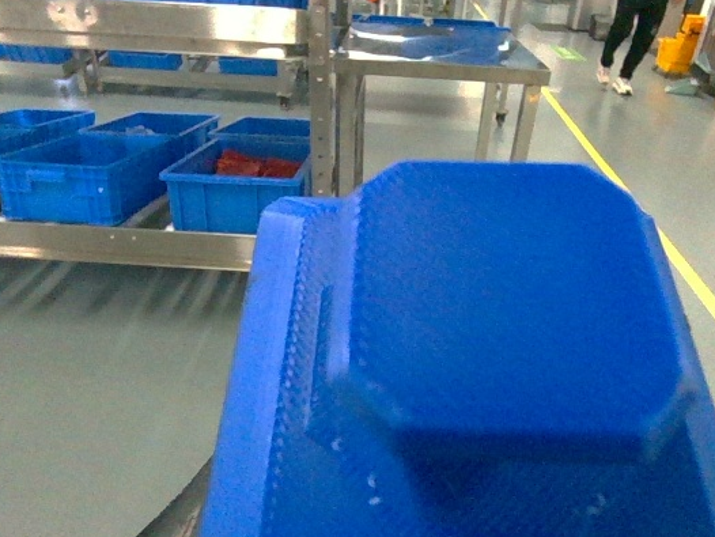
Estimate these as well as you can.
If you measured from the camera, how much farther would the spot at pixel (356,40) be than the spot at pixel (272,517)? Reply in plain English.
My estimate is 154.3cm.
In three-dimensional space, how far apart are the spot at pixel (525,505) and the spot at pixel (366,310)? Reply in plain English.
They're about 2.8cm apart.
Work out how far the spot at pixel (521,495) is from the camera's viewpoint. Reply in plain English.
Somewhere near 6.0cm.
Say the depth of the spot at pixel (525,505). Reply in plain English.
Close to 6.0cm.
